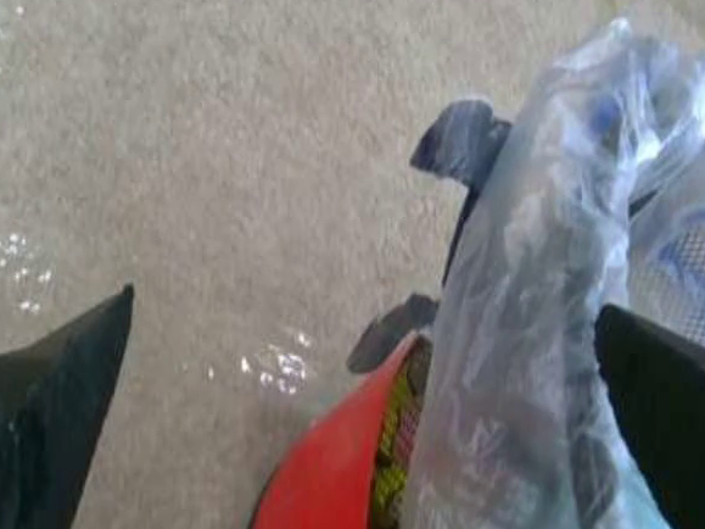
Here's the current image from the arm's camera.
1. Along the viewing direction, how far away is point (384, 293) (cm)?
I'd say 45.7 cm.
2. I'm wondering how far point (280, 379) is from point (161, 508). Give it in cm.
Looks like 10.0 cm.
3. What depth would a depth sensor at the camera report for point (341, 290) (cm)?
Close to 43.5 cm.
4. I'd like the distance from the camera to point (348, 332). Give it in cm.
Around 42.8 cm.
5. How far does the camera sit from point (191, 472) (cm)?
That's 33.5 cm.
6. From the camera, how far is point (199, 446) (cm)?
Somewhere near 34.1 cm.
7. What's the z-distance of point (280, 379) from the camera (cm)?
38.5 cm.
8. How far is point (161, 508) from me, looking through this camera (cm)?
Its depth is about 31.9 cm.
